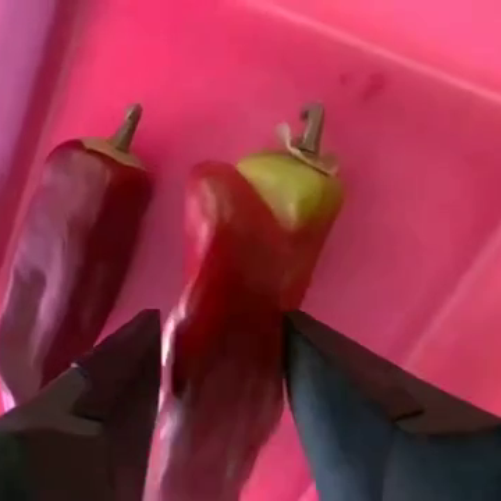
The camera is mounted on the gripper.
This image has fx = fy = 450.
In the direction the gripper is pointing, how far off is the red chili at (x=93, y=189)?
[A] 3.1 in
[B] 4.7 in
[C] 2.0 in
C
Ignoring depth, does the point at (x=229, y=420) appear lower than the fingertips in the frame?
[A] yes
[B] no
A
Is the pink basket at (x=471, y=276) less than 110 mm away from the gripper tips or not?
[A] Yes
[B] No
A
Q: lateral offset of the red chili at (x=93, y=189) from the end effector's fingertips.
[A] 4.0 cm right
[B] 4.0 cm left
B
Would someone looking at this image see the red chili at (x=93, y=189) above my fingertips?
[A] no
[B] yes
B
